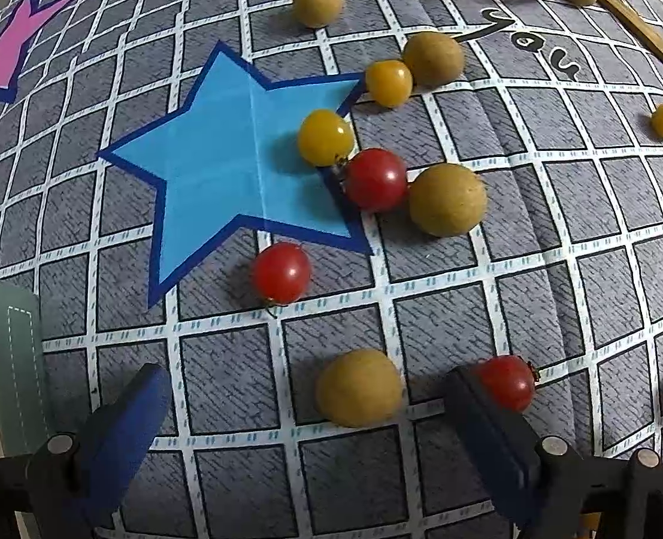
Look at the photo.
Input: Give the depth of the point at (269, 142) relative to the camera.
A: 146mm
B: 615mm
C: 300mm
D: 1263mm
Output: A
Input: What's nearer the camera in this picture, the point at (124, 380) or the point at (493, 380)?
A: the point at (493, 380)
B: the point at (124, 380)
Output: A
Input: Of the point at (356, 299) and the point at (278, 25), which has the smaller depth?
A: the point at (278, 25)
B: the point at (356, 299)
Output: B
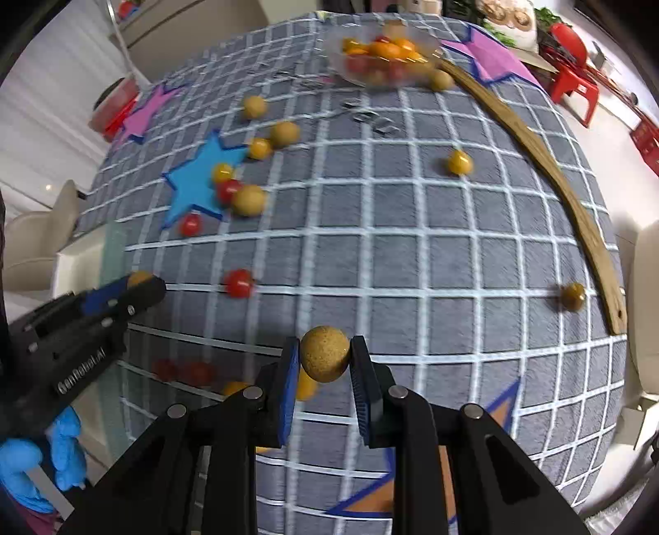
Input: Give the depth of the point at (253, 148) relative to the camera.
A: 300mm
B: 198mm
Output: B
Input: What's nearer the camera in this picture, the point at (338, 82) or the point at (327, 257)?
A: the point at (338, 82)
B: the point at (327, 257)
Output: B
Input: Of the point at (432, 390) and the point at (209, 101), which has the smaller depth?
A: the point at (432, 390)
B: the point at (209, 101)
Output: A
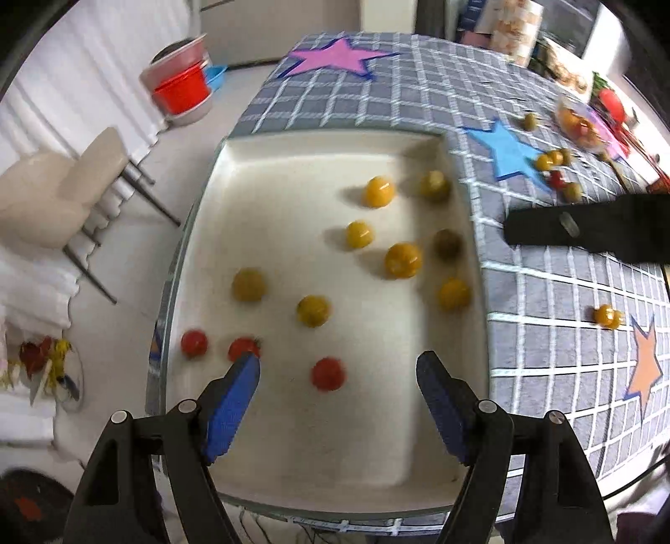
Input: Give the depth of the point at (558, 327) relative to the camera.
A: 96mm
B: 163mm
C: 57mm
D: 34mm
Output: B
Input: What's nearer the camera in this picture, the point at (141, 265) or the point at (323, 286)?
A: the point at (323, 286)
B: the point at (141, 265)
Output: A
Input: Of the point at (230, 252) and the point at (391, 478), which has the smaller depth?
A: the point at (391, 478)
B: the point at (230, 252)
Output: A
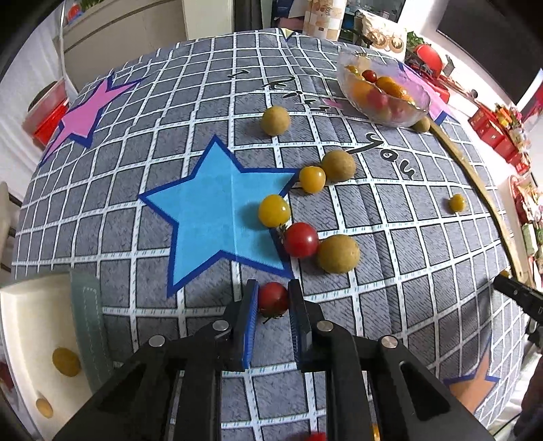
Input: Give the depth of the point at (361, 299) relative to the camera.
A: 132mm
B: 62mm
Output: A
Input: What's nearer the camera in this picture, the point at (156, 262) or the point at (383, 94)?
A: the point at (383, 94)
B: the point at (156, 262)
Output: B
Input: Of the point at (195, 191) and the point at (272, 84), which has the smaller depth?
A: the point at (272, 84)
B: the point at (195, 191)
Output: B
